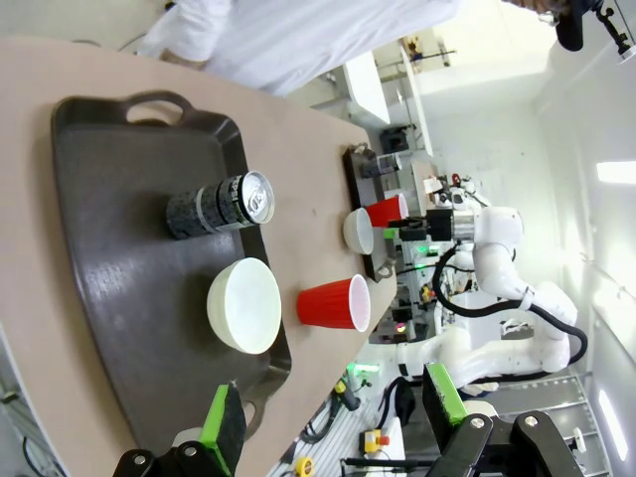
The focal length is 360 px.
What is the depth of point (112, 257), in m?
0.323
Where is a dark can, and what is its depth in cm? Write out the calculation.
Location: (220, 206)
Edge pixels: (213, 184), (225, 231)
Apparent size = sqrt((225 - 213)**2 + (231 - 184)**2) = 49 px
Physical size ~ 4.8 cm
Depth = focal length * physical size / apparent size = 360 * 4.8 / 49 = 35.3 cm
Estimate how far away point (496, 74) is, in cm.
329.8
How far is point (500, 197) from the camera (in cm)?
442.9
